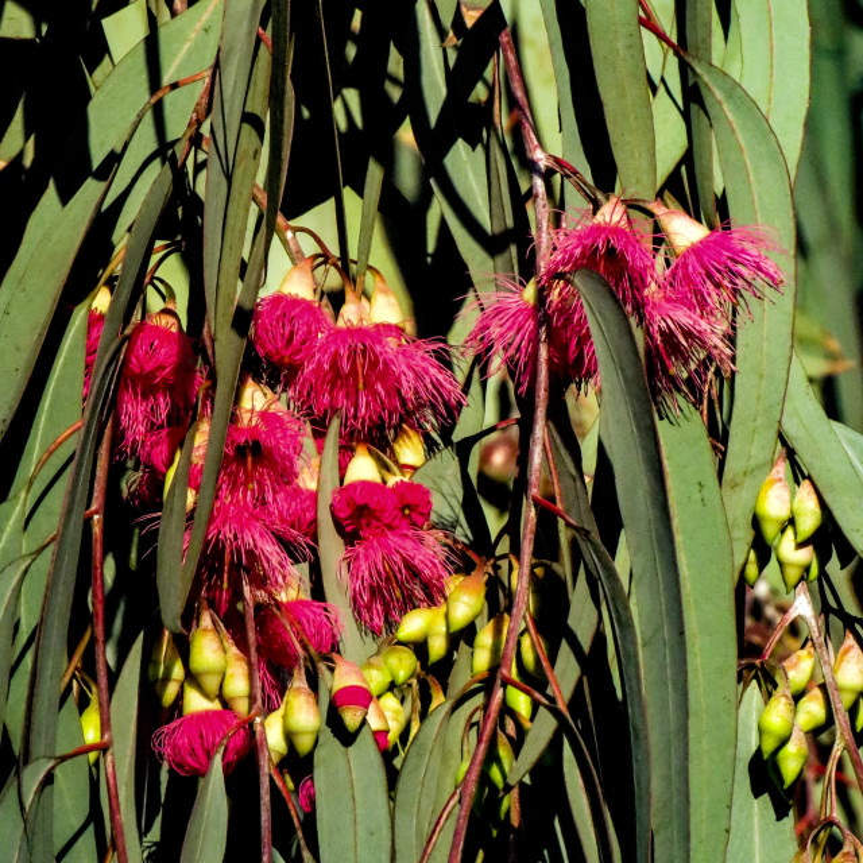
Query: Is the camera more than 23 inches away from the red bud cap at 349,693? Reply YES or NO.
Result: NO.
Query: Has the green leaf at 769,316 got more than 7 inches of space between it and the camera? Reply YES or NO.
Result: YES.
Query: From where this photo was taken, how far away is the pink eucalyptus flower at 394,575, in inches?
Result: About 15.9 inches.
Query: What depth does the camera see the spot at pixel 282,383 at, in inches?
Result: About 16.2 inches.
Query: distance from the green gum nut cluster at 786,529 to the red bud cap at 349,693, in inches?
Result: About 4.5 inches.
